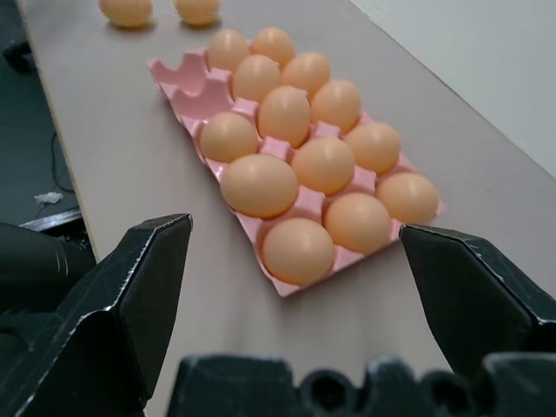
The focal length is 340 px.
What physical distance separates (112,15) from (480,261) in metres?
0.397

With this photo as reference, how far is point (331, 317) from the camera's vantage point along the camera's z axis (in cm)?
21.1

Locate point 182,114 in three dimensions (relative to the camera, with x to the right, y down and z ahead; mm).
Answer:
(-73, -75, 275)

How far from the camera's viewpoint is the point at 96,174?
25.5 centimetres

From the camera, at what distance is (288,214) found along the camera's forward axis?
217 millimetres

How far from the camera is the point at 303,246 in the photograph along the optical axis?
19.4 centimetres

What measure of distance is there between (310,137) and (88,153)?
0.566 feet

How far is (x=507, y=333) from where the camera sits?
0.203 ft

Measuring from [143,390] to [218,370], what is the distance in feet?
0.089

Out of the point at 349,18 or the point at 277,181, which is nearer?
the point at 277,181

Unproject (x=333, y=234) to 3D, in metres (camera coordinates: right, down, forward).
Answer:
(0.037, 0.017, 0.214)

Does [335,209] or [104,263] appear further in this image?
[335,209]

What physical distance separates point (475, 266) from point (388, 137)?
19.6 cm

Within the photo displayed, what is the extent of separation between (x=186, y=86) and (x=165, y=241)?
0.266 meters

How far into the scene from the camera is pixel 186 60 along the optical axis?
0.300 m

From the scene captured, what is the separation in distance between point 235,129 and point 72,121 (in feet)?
0.495

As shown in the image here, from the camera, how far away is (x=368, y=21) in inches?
17.54

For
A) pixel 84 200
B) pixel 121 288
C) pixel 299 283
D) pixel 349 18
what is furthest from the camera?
pixel 349 18

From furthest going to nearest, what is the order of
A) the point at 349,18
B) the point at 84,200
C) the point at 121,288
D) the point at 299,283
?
the point at 349,18 > the point at 84,200 > the point at 299,283 > the point at 121,288

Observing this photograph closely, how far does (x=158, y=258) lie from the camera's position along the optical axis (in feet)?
0.239

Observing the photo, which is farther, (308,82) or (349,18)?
(349,18)

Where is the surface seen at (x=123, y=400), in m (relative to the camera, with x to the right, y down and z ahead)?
(-0.027, 0.035, 0.062)

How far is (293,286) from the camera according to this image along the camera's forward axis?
0.636 ft
